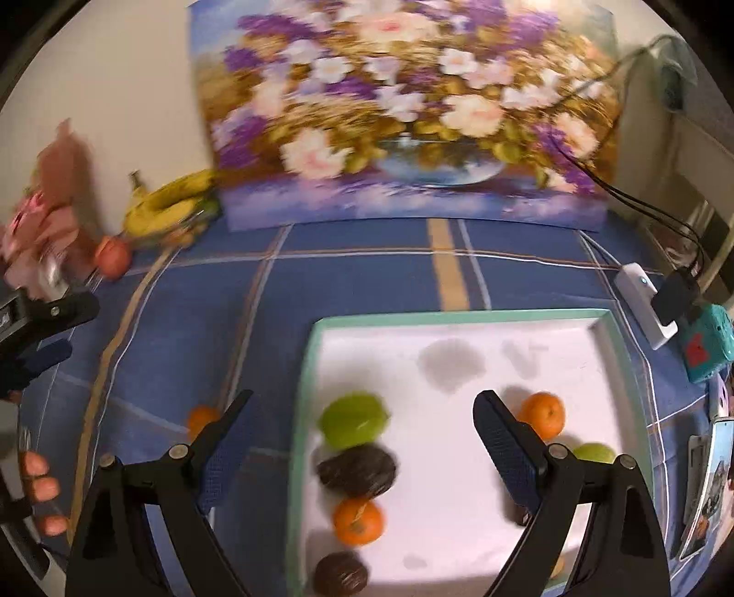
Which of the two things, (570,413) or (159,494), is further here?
(570,413)

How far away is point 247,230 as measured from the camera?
0.38 metres

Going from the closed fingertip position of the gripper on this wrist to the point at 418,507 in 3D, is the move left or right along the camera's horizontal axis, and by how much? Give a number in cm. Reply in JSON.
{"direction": "right", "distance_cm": 3.7}

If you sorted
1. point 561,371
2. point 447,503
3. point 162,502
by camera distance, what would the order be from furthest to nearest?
point 561,371 > point 447,503 > point 162,502

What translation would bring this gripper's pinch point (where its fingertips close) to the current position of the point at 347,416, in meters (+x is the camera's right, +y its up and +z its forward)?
(-0.013, -0.031, 0.050)

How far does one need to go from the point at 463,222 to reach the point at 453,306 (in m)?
0.15

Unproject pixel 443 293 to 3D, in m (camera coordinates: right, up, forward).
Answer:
(0.077, 0.021, 0.268)

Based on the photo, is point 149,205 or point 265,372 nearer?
point 265,372

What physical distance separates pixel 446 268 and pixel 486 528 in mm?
250

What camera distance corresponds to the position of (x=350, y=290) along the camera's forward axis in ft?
0.94

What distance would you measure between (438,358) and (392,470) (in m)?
0.10

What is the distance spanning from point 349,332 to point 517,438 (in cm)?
18.4

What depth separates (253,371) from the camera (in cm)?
24.4

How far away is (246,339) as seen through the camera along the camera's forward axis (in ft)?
0.87

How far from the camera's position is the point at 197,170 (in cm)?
38.3

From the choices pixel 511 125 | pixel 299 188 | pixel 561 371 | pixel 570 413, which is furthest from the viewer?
pixel 299 188

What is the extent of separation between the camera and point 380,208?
0.35 metres

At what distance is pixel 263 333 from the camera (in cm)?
26.7

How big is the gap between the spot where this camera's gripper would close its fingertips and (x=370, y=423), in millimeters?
60

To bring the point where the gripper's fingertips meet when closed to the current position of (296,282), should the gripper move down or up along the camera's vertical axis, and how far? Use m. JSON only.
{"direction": "up", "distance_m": 0.072}

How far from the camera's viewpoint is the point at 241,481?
185 millimetres

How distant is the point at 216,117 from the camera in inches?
10.54

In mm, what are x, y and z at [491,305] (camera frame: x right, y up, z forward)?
(123, 10, 255)

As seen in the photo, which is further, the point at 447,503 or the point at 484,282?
the point at 484,282

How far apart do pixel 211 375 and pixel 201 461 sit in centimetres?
21.1

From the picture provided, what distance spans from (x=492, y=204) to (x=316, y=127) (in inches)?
9.71

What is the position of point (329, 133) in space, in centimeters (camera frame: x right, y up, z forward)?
(-4.3, 22.0, 28.8)
